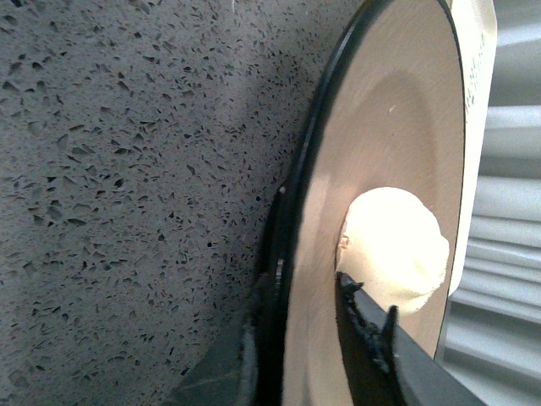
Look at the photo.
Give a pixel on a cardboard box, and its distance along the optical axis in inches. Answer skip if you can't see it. skip
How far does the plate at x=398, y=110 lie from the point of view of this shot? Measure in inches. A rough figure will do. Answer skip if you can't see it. approximately 6 inches
